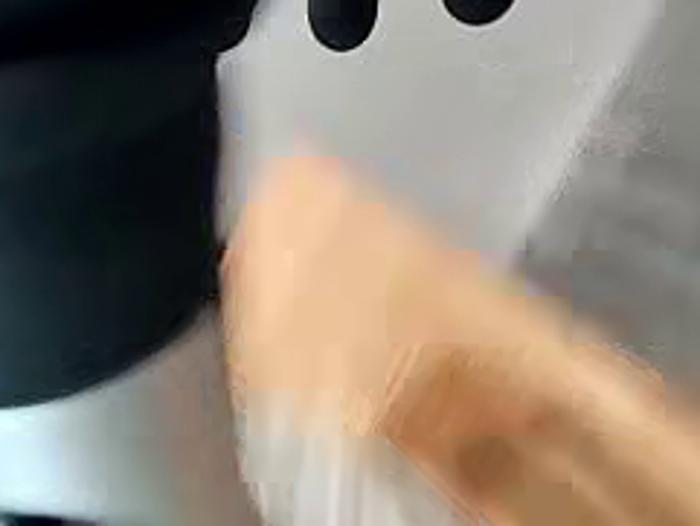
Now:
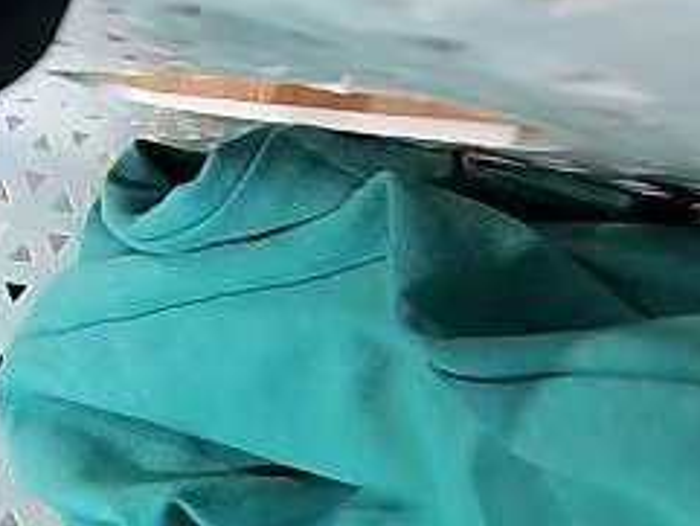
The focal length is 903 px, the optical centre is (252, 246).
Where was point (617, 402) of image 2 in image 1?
out of view
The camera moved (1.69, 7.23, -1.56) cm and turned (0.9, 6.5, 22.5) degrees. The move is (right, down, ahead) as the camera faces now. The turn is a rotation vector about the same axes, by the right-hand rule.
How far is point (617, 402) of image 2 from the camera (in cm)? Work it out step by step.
Match in image 1: out of view, so can't triangulate
Depth by eye ≈ 10.5 cm
